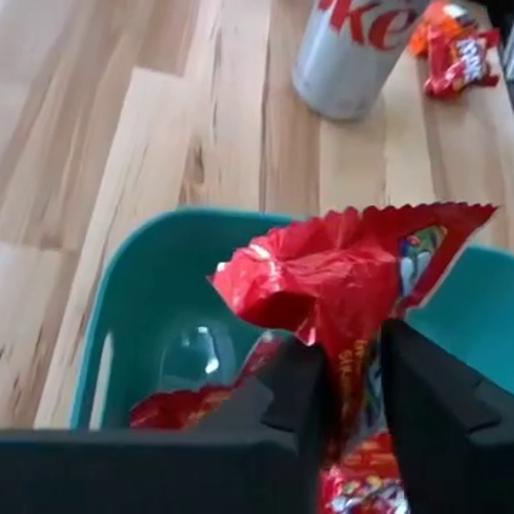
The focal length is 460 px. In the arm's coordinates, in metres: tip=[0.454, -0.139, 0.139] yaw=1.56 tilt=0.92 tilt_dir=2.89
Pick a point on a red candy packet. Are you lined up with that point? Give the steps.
Red candy packet: pixel (341, 271)
Where the gripper would land if lowered vertically: (358, 341)
Gap right in the picture ~ -0.011 m
Gap up in the picture ~ 0.006 m
Picture right, in the arm's axes = (cos(yaw), sin(yaw)) = (cos(1.56), sin(1.56)) = (0.011, 1.000)
Picture up, in the arm's axes = (-sin(yaw), cos(yaw)) = (-1.000, 0.011)
Move = gap right * picture right + gap up * picture up = -0.011 * (0.011, 1.000) + 0.006 * (-1.000, 0.011) = (-0.006, -0.011) m
Goal = tip + move = (0.454, -0.139) + (-0.006, -0.011) = (0.448, -0.150) m
Distance to move = sqrt((-0.006)**2 + (-0.011)**2) = 0.013 m
Lined up (within 0.02 m)? 0.013 < 0.02, so yes
